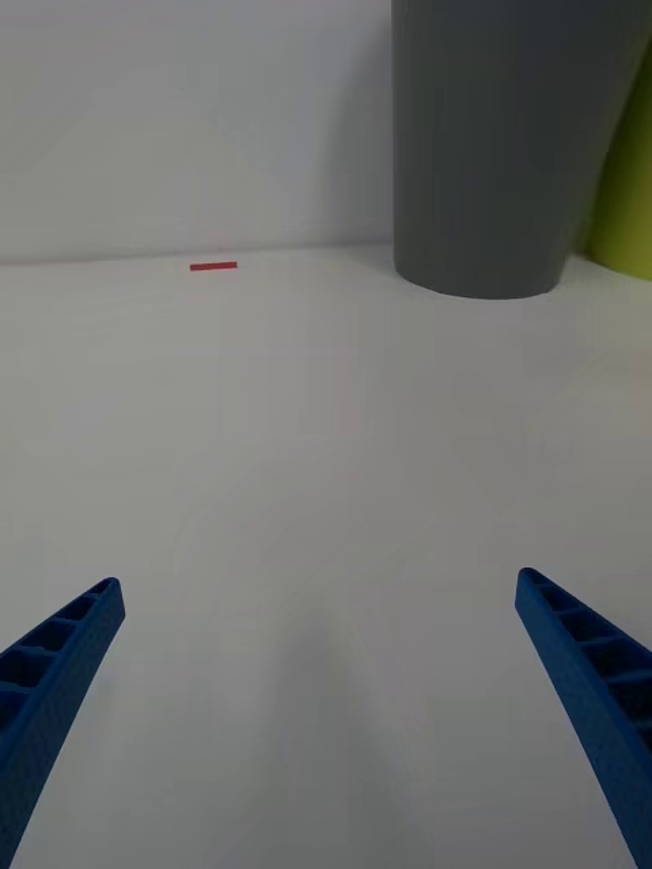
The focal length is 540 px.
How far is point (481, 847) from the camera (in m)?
0.145
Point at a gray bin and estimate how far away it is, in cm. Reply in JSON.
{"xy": [508, 143], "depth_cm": 38.7}
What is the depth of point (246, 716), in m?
0.174
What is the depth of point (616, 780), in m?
0.085
